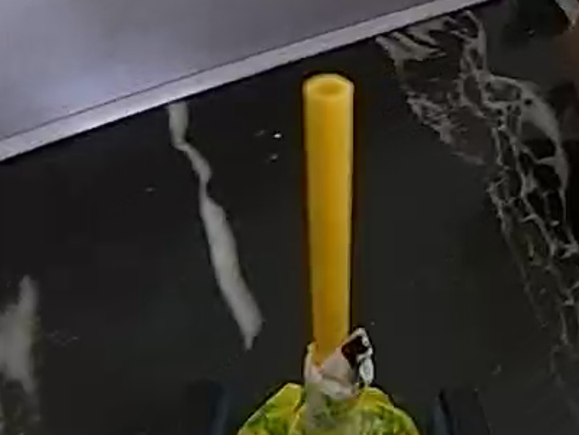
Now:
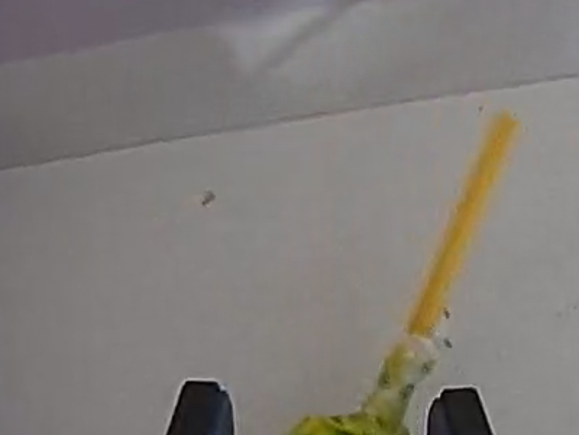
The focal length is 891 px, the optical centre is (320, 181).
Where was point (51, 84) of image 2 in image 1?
out of view
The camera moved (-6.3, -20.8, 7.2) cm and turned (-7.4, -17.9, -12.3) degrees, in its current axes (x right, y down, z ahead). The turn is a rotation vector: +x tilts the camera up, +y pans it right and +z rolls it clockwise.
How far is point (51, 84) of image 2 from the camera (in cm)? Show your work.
In image 1: out of view, so can't triangulate
Estimated depth ≈ 15.6 cm
